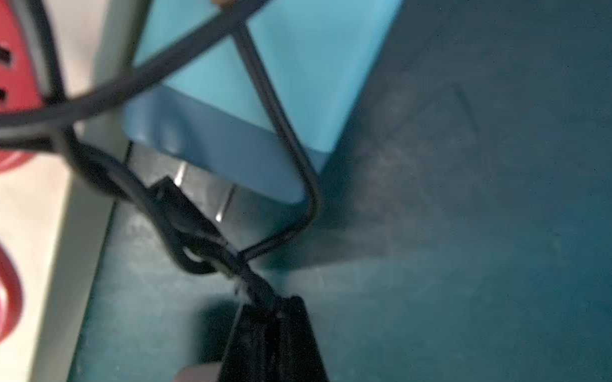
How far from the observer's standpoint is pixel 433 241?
0.372 feet

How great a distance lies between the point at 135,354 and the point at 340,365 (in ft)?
0.247

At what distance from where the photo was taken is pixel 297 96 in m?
0.068

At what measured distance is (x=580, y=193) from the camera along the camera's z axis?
110mm

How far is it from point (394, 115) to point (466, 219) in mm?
39

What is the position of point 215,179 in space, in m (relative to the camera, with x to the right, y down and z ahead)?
(-0.027, -0.003, 0.096)

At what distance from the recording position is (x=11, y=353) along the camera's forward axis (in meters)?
0.078

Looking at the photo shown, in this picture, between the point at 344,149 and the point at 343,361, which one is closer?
the point at 344,149

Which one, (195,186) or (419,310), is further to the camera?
(419,310)

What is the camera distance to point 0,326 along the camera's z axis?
0.071 meters

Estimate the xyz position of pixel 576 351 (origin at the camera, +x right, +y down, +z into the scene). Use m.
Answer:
(0.091, 0.049, 0.140)

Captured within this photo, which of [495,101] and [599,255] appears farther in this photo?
[599,255]

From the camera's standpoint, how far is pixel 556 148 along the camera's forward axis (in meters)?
0.102

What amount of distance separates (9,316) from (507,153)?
0.129 m

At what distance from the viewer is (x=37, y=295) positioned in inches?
2.83

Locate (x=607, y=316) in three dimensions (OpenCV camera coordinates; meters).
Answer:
(0.096, 0.036, 0.133)

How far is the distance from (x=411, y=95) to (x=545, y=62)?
0.109 ft

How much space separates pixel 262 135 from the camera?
0.071 m

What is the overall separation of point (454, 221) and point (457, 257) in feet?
0.042

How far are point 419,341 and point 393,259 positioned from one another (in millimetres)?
35

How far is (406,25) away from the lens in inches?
3.25
